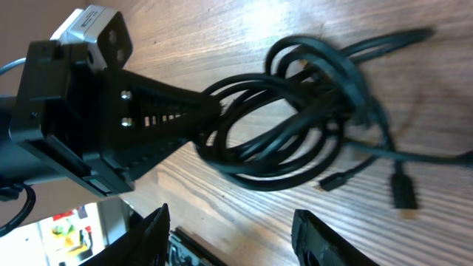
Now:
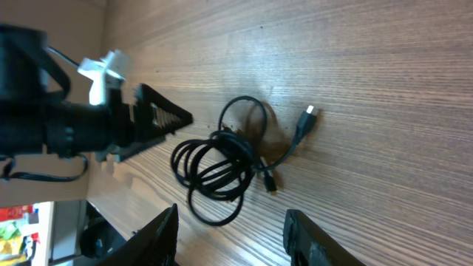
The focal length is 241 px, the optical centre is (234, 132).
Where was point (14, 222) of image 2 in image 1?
[67, 218]
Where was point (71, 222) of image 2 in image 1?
[116, 210]
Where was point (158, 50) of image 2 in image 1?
[150, 14]
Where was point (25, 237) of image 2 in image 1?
[80, 230]
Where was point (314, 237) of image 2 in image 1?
on the gripper
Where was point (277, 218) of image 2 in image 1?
[358, 215]
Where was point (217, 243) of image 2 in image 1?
[271, 244]
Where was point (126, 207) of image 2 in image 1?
[158, 204]
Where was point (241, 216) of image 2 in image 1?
hidden
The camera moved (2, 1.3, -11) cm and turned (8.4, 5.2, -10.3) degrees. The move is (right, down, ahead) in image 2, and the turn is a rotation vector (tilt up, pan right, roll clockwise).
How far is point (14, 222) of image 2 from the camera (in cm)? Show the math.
In image 1: (67, 218)
Lens distortion: small
With the camera's turn undone = (67, 218) rotated by (-8.4, -5.2, 10.3) degrees = (2, 230)
Shift in x = 2 - 14 = -12 px
Pixels from centre = 2 - 234 = -232 px
Depth = (focal length * move right - pixels from centre * move ahead) / shift = (241 * 2 - (-232) * (-11)) / (-12) = (482 - 2552) / (-12) = -2070 / (-12) = 172.5 cm
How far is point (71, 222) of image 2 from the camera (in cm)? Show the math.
In image 1: (116, 210)
Lens distortion: small
With the camera's turn undone = (116, 210) rotated by (-8.4, -5.2, 10.3) degrees = (63, 229)
Shift in x = 63 - 71 = -8 px, too small to triangulate
Estimated depth ≈ 198.8 cm
